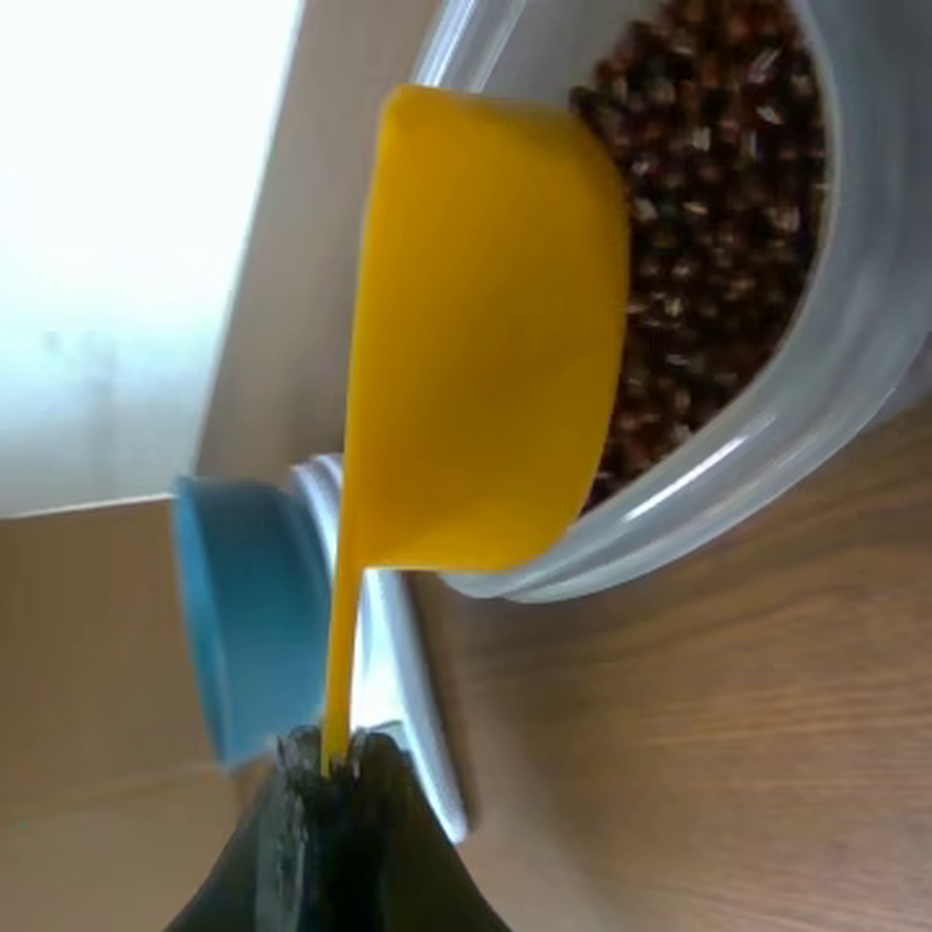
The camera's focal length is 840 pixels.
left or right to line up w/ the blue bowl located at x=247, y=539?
left
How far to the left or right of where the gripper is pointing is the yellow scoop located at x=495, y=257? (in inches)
0.7 in to the right
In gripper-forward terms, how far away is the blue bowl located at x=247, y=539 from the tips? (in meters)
around 0.302 m
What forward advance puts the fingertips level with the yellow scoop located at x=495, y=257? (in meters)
around 0.027 m
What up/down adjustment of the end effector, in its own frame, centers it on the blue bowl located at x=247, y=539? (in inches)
5.6 in down
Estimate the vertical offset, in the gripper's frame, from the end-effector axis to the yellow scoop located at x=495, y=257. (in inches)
2.1 in up
